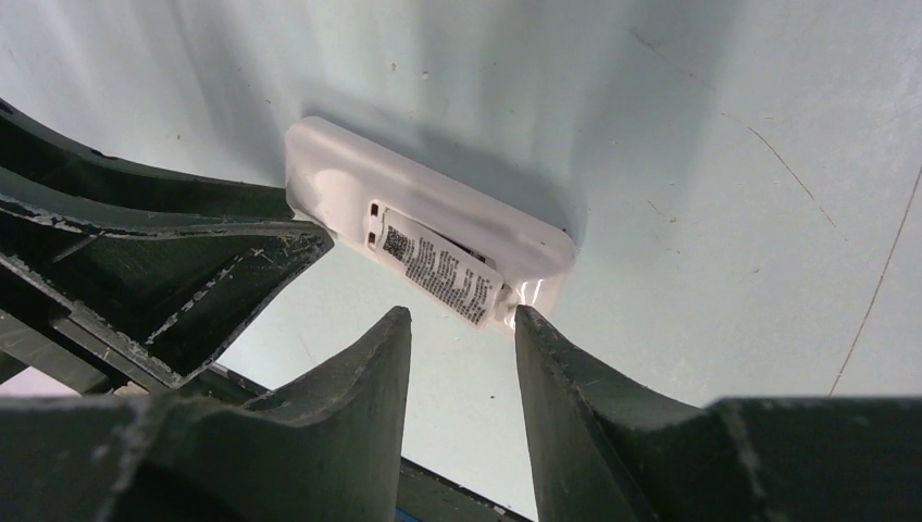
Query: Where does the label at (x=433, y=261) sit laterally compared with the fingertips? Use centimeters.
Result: 1.1cm to the left
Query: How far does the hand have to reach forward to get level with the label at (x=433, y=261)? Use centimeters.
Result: 2.8cm
